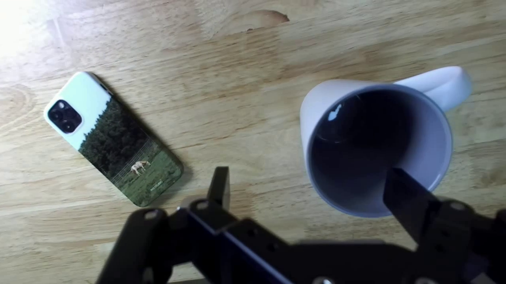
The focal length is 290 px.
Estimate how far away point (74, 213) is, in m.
0.350
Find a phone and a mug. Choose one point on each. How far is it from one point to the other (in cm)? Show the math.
Phone: pixel (115, 142), depth: about 30.8 cm
Mug: pixel (363, 138), depth: about 28.0 cm
Offset across the image: about 25.3 cm
Depth offset = 30.8 - 28.0 = 2.8 cm
Total distance = sqrt(offset across the image^2 + depth offset^2) = sqrt(25.3^2 + 2.8^2) = 25.5 cm
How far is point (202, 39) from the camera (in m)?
0.281
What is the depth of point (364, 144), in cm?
27.2
